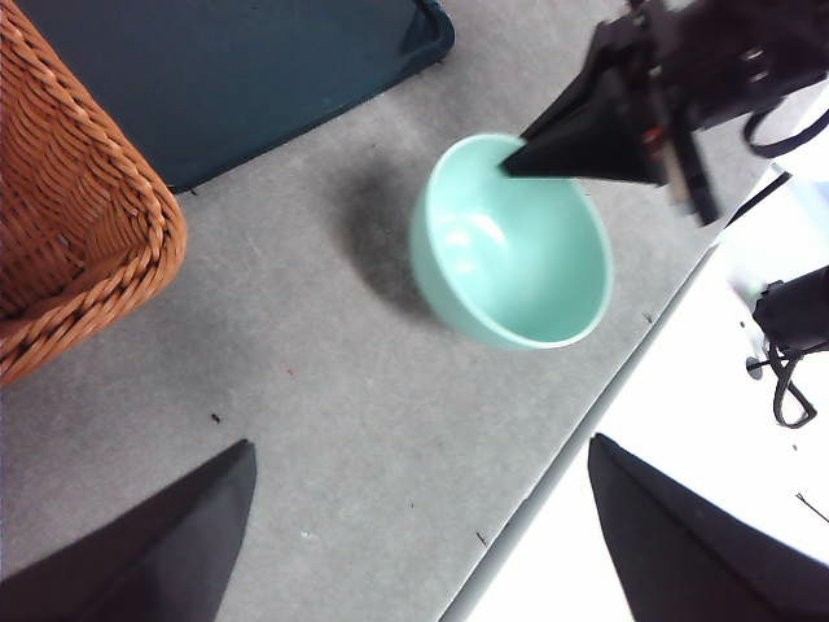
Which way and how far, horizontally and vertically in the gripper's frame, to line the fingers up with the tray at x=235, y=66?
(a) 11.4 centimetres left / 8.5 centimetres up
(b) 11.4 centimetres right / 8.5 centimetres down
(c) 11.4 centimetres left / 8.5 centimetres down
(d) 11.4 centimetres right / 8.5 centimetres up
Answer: (a)
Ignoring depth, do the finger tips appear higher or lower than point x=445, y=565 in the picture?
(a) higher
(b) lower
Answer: (a)
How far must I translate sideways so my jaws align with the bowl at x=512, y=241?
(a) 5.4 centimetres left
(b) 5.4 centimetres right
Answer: (b)
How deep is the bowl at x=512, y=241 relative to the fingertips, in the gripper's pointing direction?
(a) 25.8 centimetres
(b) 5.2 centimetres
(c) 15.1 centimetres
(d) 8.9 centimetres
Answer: (a)
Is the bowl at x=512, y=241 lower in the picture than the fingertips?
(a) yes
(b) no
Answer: (b)
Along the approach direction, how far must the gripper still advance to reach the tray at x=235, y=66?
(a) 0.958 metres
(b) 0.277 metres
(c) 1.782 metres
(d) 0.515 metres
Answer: (b)
